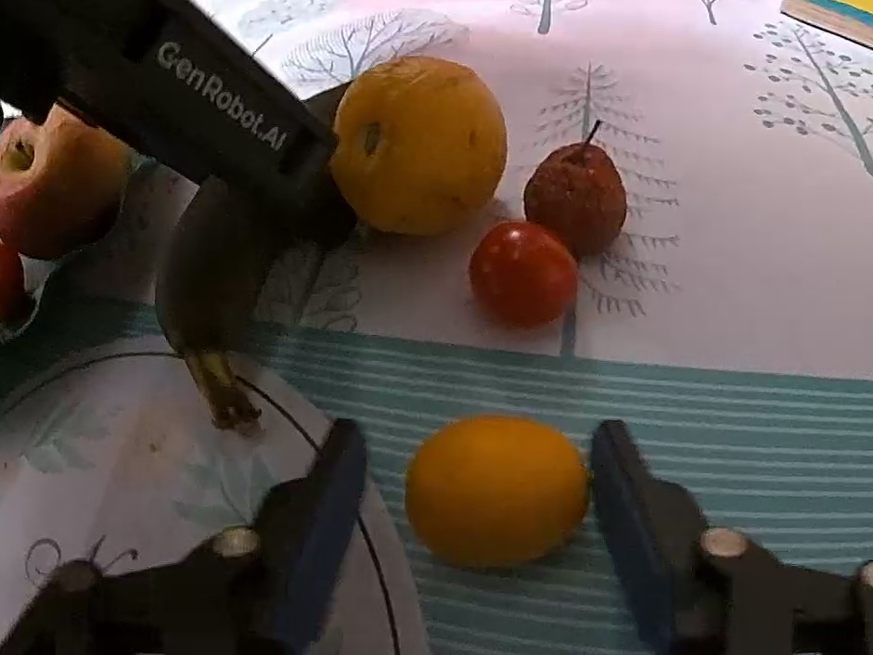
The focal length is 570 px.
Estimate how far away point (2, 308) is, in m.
0.169
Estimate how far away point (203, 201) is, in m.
0.161
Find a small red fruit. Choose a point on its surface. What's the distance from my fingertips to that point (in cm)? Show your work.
Where the fingertips would meet: pixel (481, 441), depth: about 12.9 cm
Small red fruit: pixel (523, 272), depth: about 13.9 cm
Forward = object depth - fingertip depth = 13.9 - 12.9 = 1.0 cm
Right of the fingertips: about 1.0 cm
Down from the fingertips: about -4.0 cm
Distance = sqrt(forward^2 + right^2 + down^2) = sqrt(1.0^2 + 1.0^2 + (-4.0)^2) = 4.2 cm
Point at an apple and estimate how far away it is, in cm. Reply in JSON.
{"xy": [55, 188], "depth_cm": 16.1}
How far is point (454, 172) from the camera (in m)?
0.148
